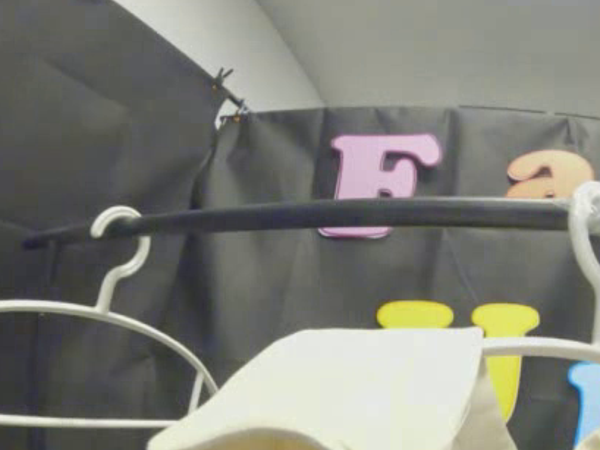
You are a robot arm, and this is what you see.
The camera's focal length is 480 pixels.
**Question:** Checking: how far is the surface at x=90, y=71 from my camera right now? I need it in m. A rough figure will do.
**Answer:** The camera is 0.99 m from the surface at x=90, y=71.

**Question:** Estimate the depth separation of the black rail at pixel x=524, y=217 relative to the cream garment at pixel x=320, y=441. I need it in m. A rough figure will do.
**Answer:** It's 0.13 m deeper.

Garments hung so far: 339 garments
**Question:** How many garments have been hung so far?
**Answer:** So far, 339 garments have been hung.

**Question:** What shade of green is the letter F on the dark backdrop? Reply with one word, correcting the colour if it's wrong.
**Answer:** Purple

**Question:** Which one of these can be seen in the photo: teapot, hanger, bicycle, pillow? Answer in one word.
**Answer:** Hanger

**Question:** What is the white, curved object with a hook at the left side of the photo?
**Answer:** A clothes hanger

